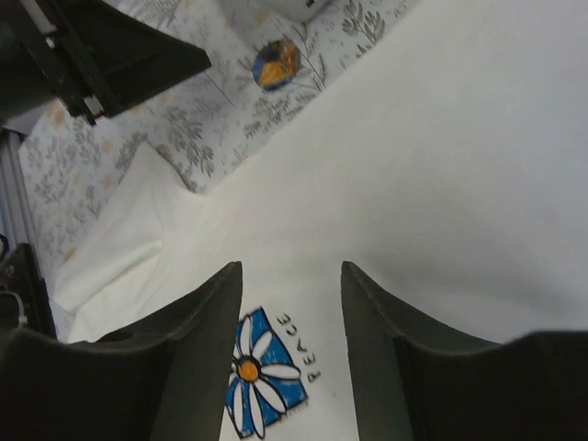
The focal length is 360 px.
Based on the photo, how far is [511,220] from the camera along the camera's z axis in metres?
0.194

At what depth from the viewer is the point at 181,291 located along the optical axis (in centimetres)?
30.9

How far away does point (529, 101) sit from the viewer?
0.199m

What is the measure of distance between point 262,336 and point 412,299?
11.1cm

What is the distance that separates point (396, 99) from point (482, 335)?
0.507ft

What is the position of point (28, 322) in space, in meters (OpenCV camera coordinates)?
(-0.310, 0.114, 0.415)

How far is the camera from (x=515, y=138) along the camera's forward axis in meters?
0.200

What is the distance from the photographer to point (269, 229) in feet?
0.896

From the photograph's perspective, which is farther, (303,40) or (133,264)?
(133,264)

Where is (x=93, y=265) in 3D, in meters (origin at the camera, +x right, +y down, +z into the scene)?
(-0.209, 0.042, 0.372)

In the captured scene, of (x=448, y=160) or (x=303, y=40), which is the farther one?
(x=303, y=40)

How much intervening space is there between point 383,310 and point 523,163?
0.156 m

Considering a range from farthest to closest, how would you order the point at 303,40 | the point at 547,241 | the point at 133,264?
the point at 133,264 → the point at 303,40 → the point at 547,241

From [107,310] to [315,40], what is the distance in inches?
12.43

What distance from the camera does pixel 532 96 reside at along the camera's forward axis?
7.85 inches

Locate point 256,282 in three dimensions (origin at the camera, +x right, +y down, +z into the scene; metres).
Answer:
(-0.028, 0.043, 0.271)

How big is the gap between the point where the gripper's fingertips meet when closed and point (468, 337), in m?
0.084

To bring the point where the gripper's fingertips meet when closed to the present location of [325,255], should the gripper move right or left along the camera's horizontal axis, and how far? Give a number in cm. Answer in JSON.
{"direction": "right", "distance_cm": 2.3}

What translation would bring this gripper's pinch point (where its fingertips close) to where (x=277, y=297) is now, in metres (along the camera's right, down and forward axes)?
(-0.010, 0.033, 0.111)

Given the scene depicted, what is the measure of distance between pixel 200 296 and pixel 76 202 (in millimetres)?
405

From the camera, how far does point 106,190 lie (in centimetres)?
40.2

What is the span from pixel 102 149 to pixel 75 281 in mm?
155

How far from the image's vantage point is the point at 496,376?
0.133 ft

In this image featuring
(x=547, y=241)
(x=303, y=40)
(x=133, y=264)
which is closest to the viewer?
(x=547, y=241)

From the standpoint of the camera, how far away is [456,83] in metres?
0.222

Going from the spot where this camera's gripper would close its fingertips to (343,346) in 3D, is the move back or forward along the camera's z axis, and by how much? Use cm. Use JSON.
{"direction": "forward", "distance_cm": 8.0}

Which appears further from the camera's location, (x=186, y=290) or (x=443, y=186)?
(x=186, y=290)
